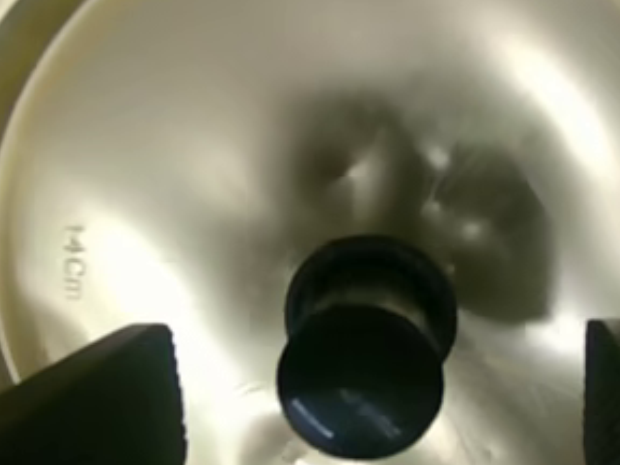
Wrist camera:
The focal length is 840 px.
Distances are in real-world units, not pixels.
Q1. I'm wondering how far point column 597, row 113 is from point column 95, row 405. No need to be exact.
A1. ~3 inches

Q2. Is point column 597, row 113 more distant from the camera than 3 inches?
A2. Yes.

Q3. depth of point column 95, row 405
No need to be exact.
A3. That's 4 inches.

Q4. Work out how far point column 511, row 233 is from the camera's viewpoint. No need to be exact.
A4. 6 inches, roughly.

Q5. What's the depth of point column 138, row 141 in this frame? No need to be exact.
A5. Point column 138, row 141 sits about 6 inches away.

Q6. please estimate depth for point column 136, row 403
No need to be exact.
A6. Roughly 5 inches from the viewpoint.

